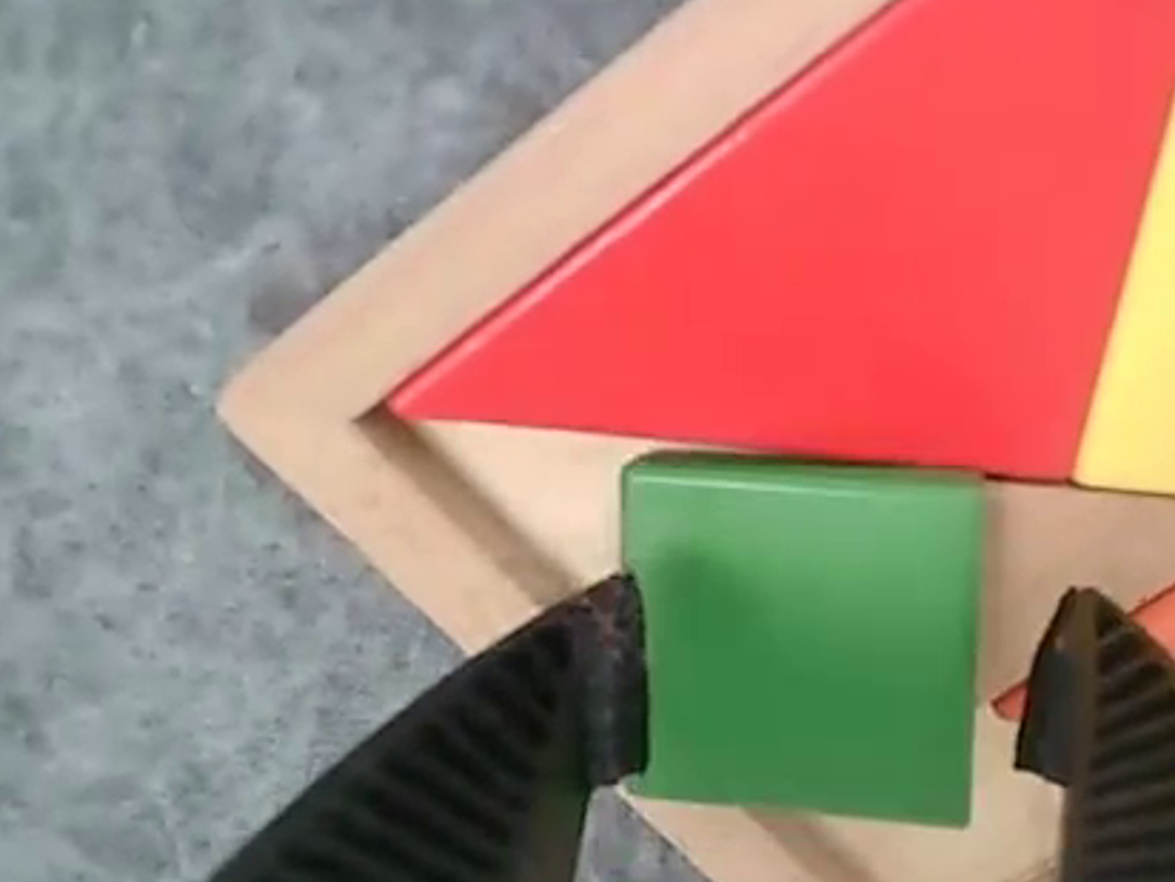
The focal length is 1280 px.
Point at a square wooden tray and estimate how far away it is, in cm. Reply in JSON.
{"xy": [486, 520], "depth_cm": 13.6}
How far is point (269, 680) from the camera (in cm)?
14.7
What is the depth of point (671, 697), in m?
0.134
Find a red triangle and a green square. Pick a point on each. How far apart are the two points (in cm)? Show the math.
Red triangle: pixel (879, 278), depth ≈ 12.1 cm
Green square: pixel (808, 589), depth ≈ 12.8 cm
Difference in the image plane ≈ 3.1 cm
Depth difference = 12.8 - 12.1 = 0.7 cm
Distance = sqrt(difference in the image plane^2 + depth difference^2) = sqrt(3.1^2 + 0.7^2) = 3.2 cm
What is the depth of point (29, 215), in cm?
12.2
